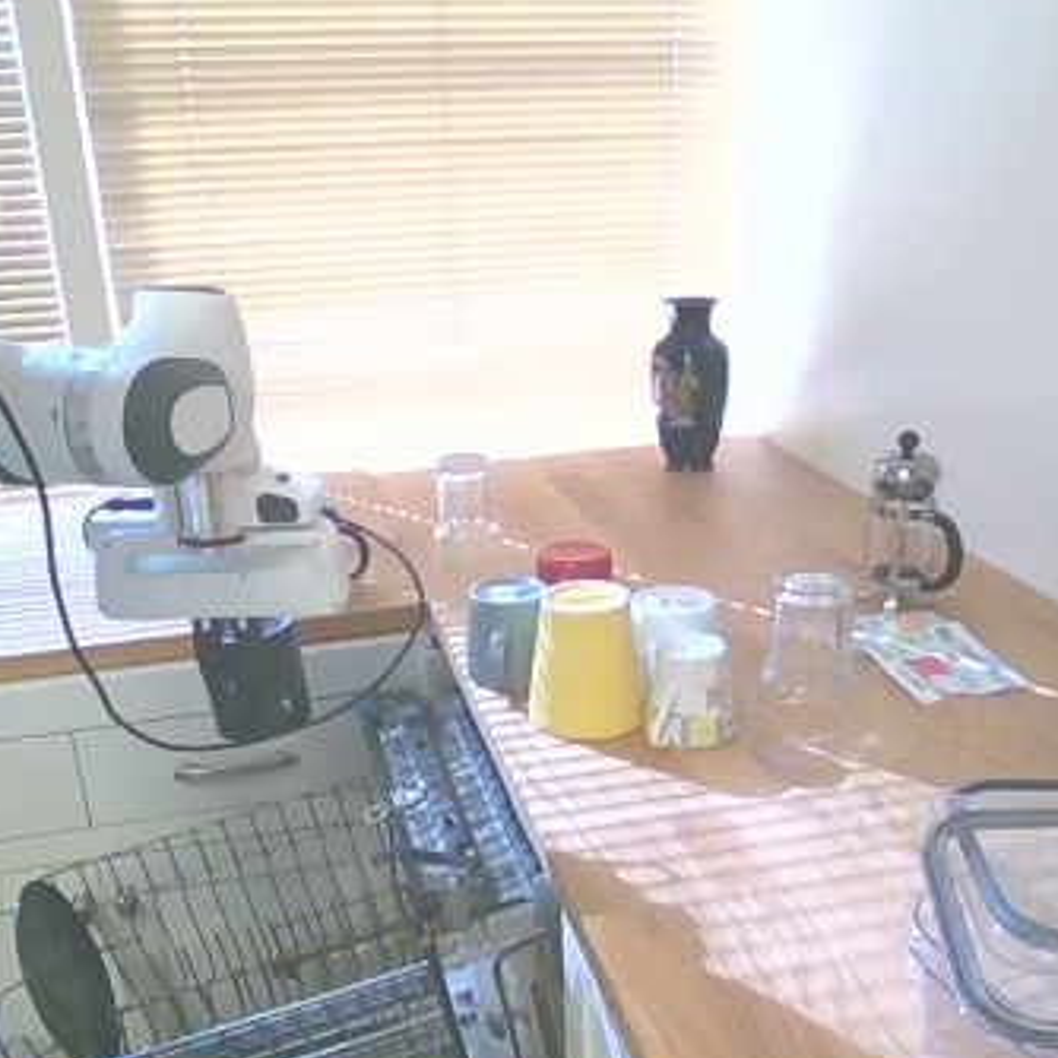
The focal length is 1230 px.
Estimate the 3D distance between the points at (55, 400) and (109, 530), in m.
0.159
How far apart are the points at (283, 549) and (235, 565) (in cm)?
4.1
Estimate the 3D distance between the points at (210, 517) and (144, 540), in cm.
7.1
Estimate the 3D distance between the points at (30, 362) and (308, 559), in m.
0.243
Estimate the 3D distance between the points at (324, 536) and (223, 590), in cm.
9.6
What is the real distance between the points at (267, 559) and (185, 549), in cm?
6.5
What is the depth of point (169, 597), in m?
0.973
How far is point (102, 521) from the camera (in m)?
0.968
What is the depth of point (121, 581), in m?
0.971
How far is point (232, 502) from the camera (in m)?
0.917
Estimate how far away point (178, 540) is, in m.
0.950
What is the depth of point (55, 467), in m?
0.841
